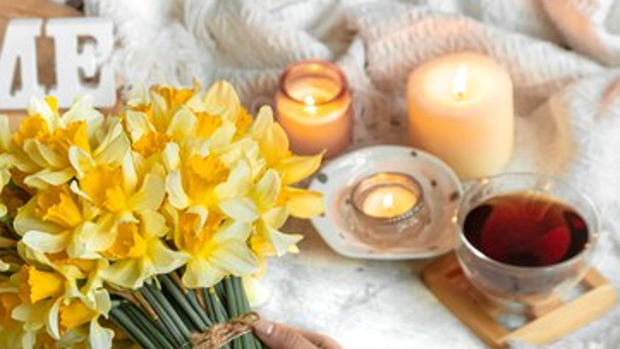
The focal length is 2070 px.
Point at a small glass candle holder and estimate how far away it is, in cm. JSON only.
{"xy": [315, 107], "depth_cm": 166.6}
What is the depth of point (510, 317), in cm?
156.8
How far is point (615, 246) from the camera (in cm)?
162.0
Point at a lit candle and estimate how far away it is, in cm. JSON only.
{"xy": [462, 112], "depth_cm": 162.9}
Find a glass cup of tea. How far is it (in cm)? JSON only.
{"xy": [526, 238], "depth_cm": 155.9}
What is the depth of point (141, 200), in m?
1.424
